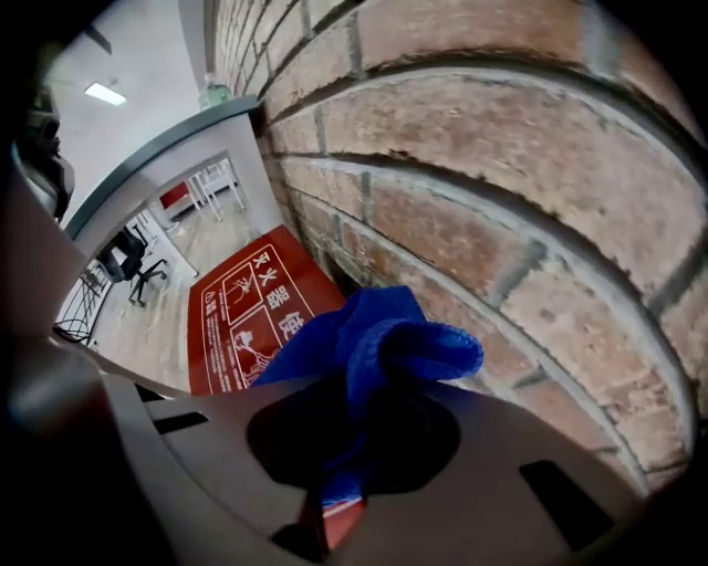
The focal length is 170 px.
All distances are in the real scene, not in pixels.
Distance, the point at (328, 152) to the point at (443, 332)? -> 18 centimetres
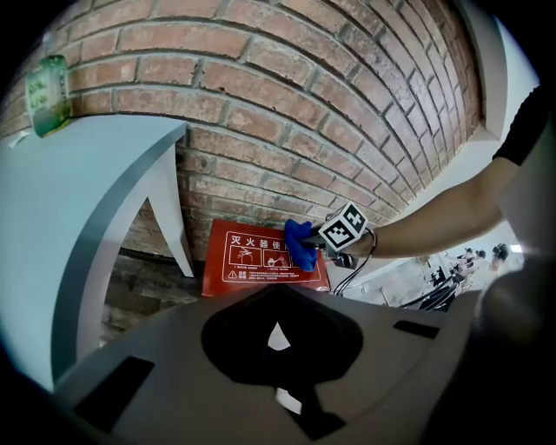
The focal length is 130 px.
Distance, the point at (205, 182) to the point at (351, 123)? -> 36 centimetres
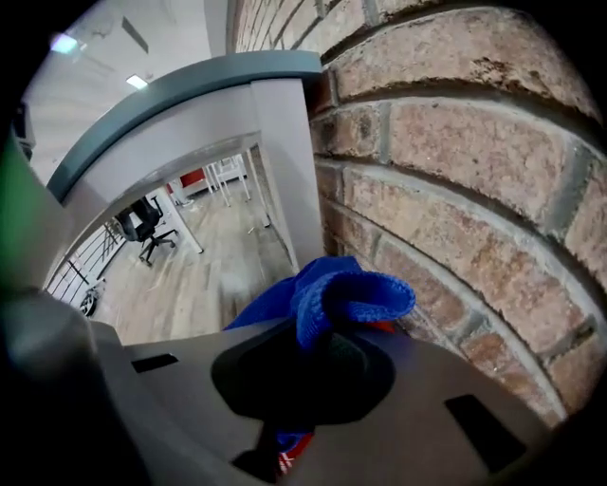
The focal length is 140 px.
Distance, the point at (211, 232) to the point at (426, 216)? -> 186 centimetres
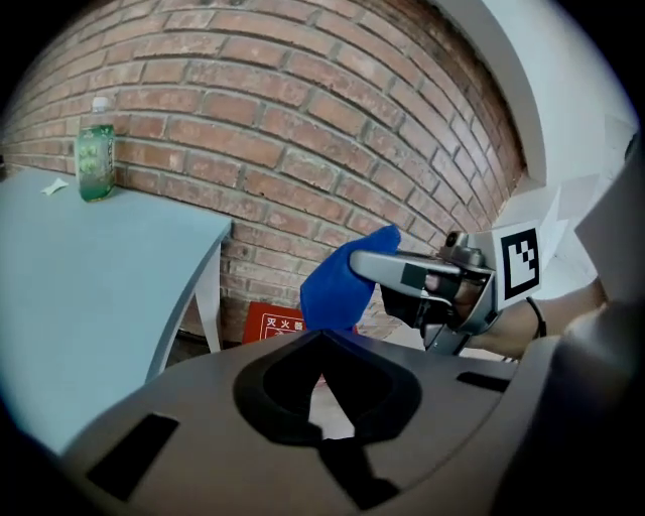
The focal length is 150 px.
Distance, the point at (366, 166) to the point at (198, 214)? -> 36 centimetres
